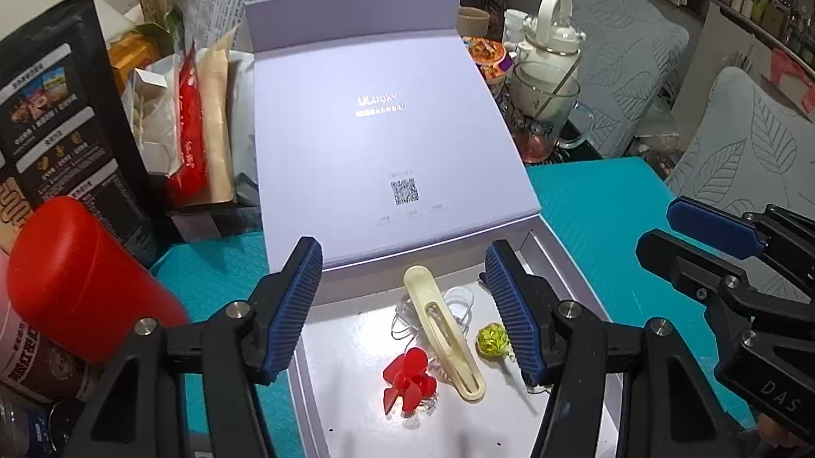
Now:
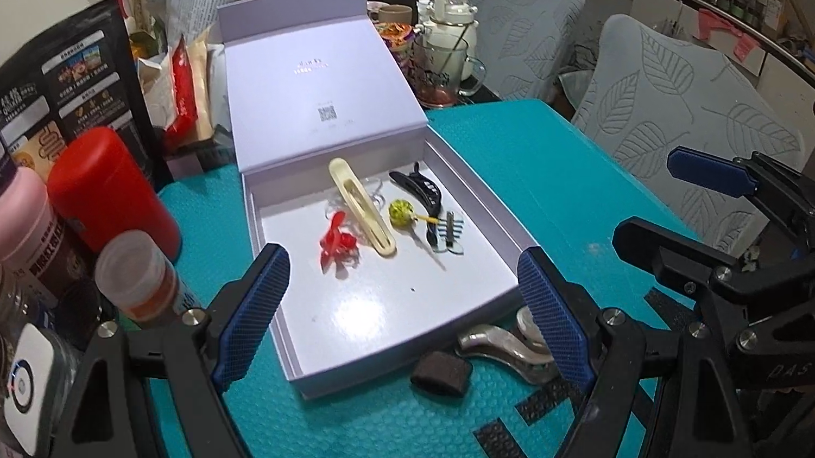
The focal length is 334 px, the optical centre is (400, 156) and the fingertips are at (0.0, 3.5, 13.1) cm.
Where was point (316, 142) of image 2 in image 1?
[388, 238]
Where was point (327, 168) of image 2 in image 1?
[401, 276]
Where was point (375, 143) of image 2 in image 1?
[470, 240]
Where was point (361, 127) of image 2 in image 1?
[453, 218]
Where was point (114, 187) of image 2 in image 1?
[90, 298]
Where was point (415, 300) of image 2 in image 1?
out of view
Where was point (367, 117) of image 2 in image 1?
[462, 201]
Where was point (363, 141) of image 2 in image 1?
[454, 240]
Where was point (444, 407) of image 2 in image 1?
out of view
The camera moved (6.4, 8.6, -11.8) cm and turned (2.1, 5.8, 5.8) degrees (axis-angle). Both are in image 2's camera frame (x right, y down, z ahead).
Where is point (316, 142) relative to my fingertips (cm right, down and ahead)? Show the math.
Same point in image 1: (388, 238)
Lens distortion: small
Corrected for the turn = (388, 238) rotated by (-2.1, -5.8, -5.8) degrees = (363, 254)
Parallax in y = 254 − 142 = 112 px
Pixels from centre = 254 − 156 = 98 px
Depth = (focal length × move down − pixels from centre × move ahead) ÷ parallax = (334 × 8.6 − 98 × (-11.8)) ÷ 112 = (2872.4 − (-1156.4)) ÷ 112 = 4028.8 ÷ 112 = 36.0 cm
Right of the camera ≈ -9.3 cm
Down from the camera ≈ -1.6 cm
Offset = (right, down, depth) − fingertips = (-9.3, -1.6, 36.0) − (0.0, 3.5, 13.1) = (-9.3, -5.1, 22.9) cm
Is that point where the fingertips would close? no
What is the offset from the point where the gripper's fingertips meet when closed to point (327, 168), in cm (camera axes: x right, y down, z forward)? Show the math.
Same point in image 1: (401, 276)
Lens distortion: small
Corrected for the turn = (401, 276) rotated by (-2.1, -5.8, -5.8) degrees = (380, 291)
Parallax in y = 291 − 168 = 123 px
Pixels from centre = 291 − 156 = 135 px
Depth = (focal length × move down − pixels from centre × move ahead) ÷ parallax = (334 × 8.6 − 135 × (-11.8)) ÷ 123 = (2872.4 − (-1593)) ÷ 123 = 4465.4 ÷ 123 = 36.3 cm
Right of the camera = (x − centre x) × depth ÷ focal length = (327 − 400) × 36.3 ÷ 334 = -7.9 cm
Down from the camera = (y − centre y) × depth ÷ focal length = (168 − 156) × 36.3 ÷ 334 = 1.3 cm
Offset = (right, down, depth) − fingertips = (-7.9, 1.3, 36.3) − (0.0, 3.5, 13.1) = (-7.9, -2.2, 23.2) cm
Is that point where the fingertips would close? no
